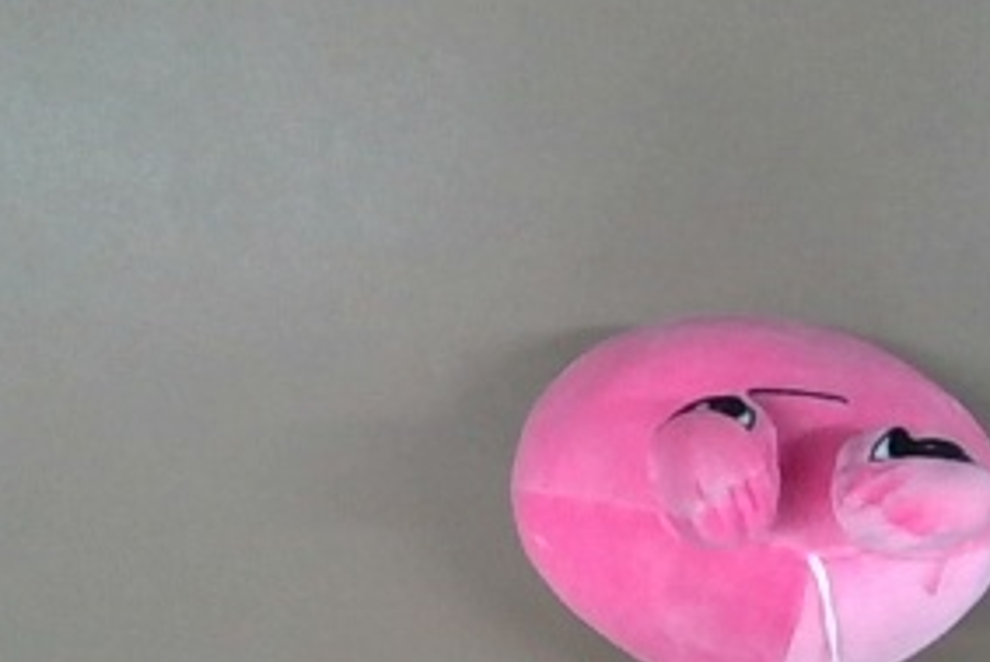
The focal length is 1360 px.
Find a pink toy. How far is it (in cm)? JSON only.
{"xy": [757, 502], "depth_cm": 41.3}
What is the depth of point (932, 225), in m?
0.588
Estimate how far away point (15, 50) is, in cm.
57.5
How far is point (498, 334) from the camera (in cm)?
59.7
